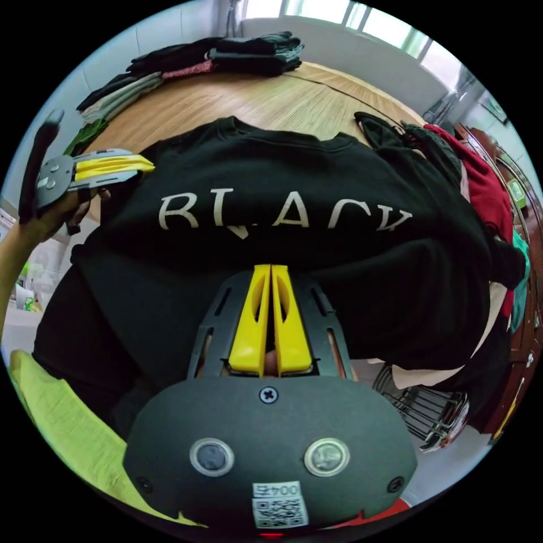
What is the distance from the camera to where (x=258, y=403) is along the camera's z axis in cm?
4.3
